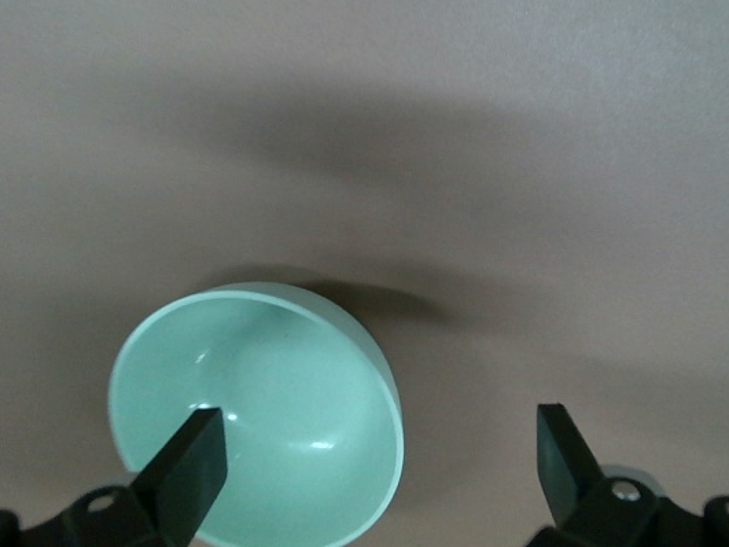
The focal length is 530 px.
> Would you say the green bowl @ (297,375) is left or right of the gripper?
left
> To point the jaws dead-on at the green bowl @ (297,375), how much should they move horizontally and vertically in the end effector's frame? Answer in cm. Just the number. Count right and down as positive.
(-5.1, 3.4)
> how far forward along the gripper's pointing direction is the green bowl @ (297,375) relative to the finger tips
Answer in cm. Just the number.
10.9
